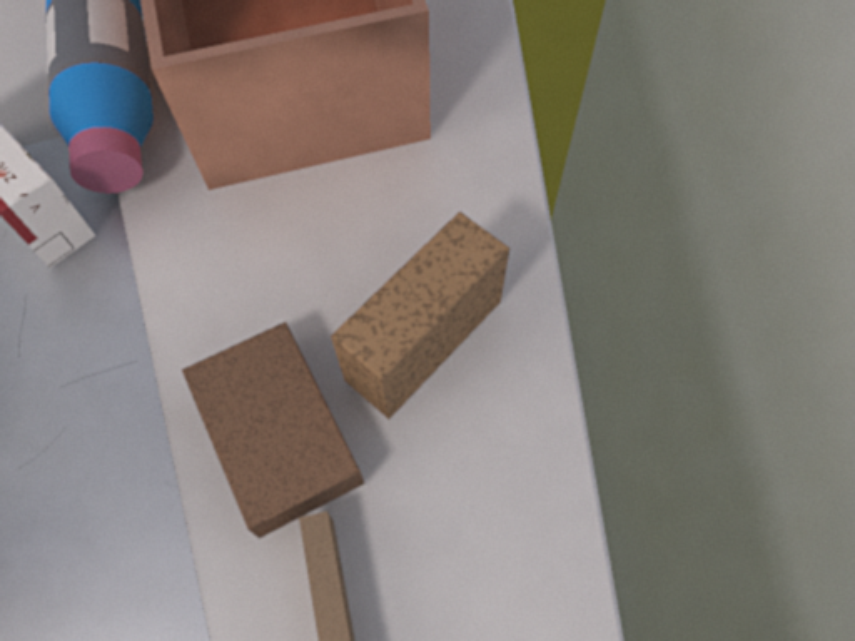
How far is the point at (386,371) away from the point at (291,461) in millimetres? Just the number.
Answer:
52
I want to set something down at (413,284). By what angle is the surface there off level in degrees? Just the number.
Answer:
0
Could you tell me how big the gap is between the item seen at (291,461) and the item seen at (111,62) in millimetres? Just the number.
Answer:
100
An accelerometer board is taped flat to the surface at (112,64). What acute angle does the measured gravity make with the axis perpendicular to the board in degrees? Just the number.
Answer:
34
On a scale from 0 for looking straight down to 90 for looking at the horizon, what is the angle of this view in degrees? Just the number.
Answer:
25
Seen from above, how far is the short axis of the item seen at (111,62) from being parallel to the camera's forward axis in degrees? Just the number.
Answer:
76
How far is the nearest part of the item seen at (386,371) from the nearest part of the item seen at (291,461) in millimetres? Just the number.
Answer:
11
